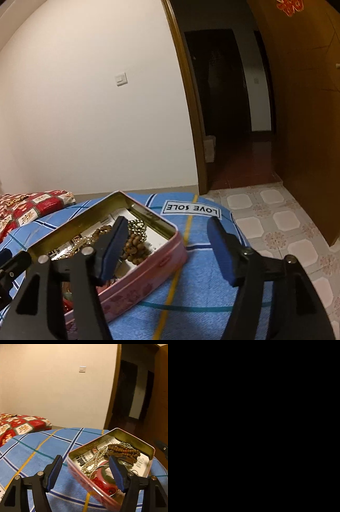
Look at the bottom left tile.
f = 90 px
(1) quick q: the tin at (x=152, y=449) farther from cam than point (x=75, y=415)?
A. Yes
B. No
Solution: B
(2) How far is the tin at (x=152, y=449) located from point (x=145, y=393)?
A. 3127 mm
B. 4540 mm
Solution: A
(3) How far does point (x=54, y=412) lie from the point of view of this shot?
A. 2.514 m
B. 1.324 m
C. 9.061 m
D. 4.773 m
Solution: B
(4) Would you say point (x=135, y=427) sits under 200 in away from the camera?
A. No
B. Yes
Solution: B
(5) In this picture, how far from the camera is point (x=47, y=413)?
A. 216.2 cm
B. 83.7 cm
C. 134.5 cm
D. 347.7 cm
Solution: C
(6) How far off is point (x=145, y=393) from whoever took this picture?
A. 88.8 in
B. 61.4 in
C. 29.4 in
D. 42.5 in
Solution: A
